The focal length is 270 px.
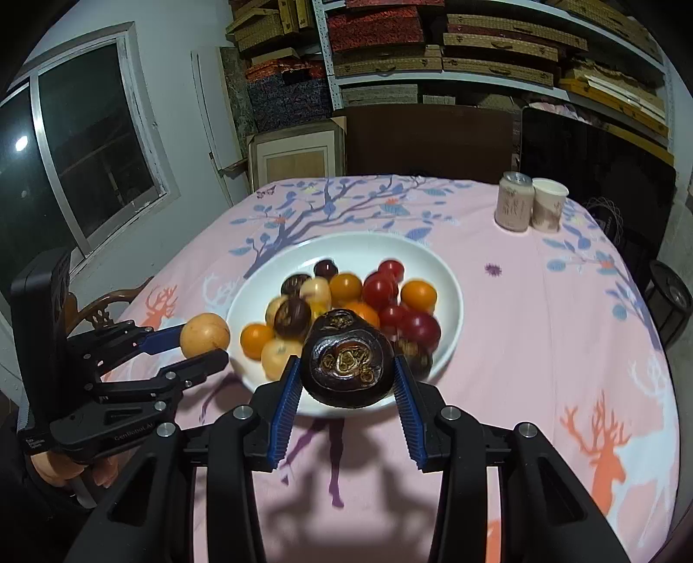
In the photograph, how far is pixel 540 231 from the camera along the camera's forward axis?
37.8 cm

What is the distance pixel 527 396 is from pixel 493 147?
3.955 ft

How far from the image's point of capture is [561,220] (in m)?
0.389

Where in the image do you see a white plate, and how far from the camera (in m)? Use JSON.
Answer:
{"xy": [438, 264], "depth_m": 0.297}

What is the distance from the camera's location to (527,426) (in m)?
0.062

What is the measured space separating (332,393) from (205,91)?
5.615 ft

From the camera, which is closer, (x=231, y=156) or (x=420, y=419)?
(x=420, y=419)

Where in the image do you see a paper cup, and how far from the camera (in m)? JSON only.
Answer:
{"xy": [548, 203], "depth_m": 0.334}

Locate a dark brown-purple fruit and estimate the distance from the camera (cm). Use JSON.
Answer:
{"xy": [347, 362], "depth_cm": 11.0}

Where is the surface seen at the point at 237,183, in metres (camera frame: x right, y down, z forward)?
(-0.709, -0.711, 1.489)

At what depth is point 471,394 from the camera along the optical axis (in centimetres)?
21.2

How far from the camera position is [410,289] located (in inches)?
10.47

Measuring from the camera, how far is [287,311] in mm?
237

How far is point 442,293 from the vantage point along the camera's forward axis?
279 millimetres

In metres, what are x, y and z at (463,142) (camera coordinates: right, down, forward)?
(0.534, -0.714, 1.016)

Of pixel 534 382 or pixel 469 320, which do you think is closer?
pixel 534 382

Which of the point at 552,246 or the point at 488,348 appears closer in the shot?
the point at 488,348

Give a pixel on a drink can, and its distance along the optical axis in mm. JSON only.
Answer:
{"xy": [514, 200], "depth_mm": 353}

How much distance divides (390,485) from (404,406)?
0.432 ft

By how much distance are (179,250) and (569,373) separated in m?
1.591

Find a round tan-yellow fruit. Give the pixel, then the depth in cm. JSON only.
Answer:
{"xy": [205, 334], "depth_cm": 17.2}

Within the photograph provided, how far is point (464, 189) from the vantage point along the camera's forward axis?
51.0 centimetres
